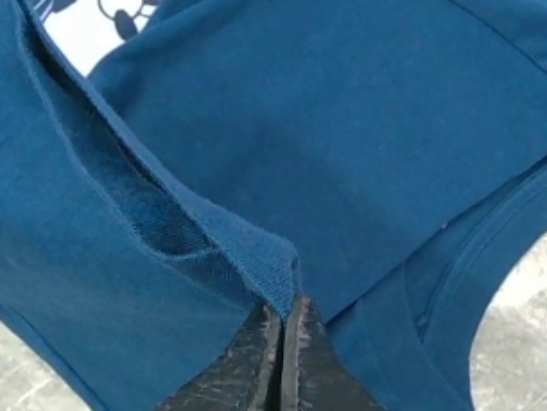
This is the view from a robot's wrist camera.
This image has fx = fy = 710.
I want to know how far the spot at pixel (104, 18) is from the camera. In centimetres, please. Tell me briefly.
=> Maybe 33.3 cm.
Find the depth of the spot at pixel (325, 309). In centimetres, please. Answer in a sentence.
=> That's 31.6 cm.
How far is the spot at pixel (277, 291) from me, looking through this camera (centimetres)? Tell me briefly.
=> About 14.5 cm.
I want to know how far the spot at pixel (445, 18) is from the camera. In centimetres, please. Tell me briefly.
=> Around 34.3 cm.
Which of the spot at pixel (275, 149) and the spot at pixel (124, 223) is at the greater distance from the camera? Answer in a sentence.
=> The spot at pixel (275, 149) sits farther back.
Not the pixel distance, the real one: how far is the spot at pixel (325, 309) from the spot at pixel (275, 149) (centimetres)? Tell me briefly.
=> Best guess: 7.6 cm.
Say the depth of the spot at pixel (22, 205). In centimetres, please. Tell me briefly.
=> 20.9 cm from the camera.
